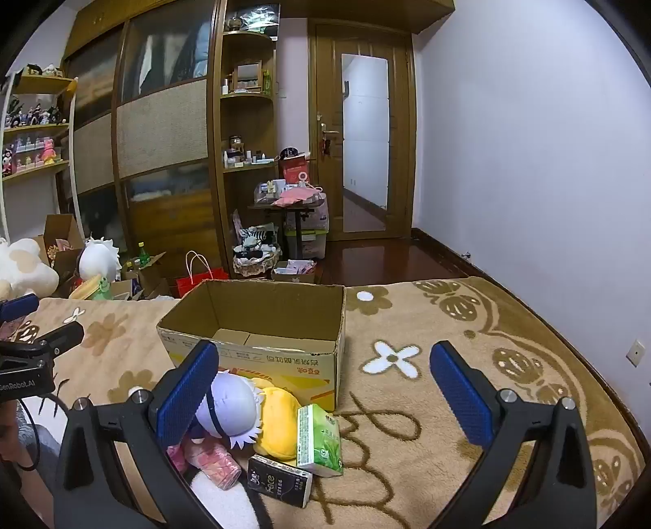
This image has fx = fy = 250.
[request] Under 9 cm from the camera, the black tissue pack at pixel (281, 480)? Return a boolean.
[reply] false
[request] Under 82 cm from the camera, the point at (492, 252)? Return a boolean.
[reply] false
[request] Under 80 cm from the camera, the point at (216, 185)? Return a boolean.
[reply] false
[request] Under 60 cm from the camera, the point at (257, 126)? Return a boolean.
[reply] false
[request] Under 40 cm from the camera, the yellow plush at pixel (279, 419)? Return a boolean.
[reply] true
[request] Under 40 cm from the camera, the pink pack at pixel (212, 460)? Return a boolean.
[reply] true
